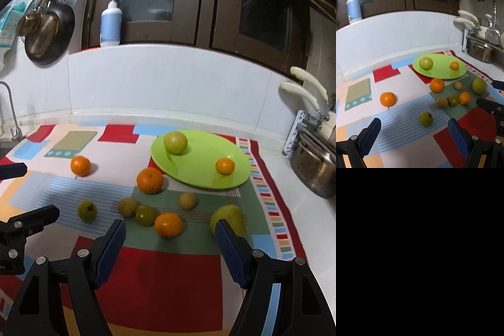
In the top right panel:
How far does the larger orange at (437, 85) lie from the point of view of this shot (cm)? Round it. 23 cm
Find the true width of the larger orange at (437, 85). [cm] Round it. 4 cm
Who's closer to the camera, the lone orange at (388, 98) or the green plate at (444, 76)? the lone orange
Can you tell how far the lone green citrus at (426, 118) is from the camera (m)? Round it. 0.17 m
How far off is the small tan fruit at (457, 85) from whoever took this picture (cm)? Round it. 24 cm
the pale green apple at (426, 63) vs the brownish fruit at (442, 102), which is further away the pale green apple
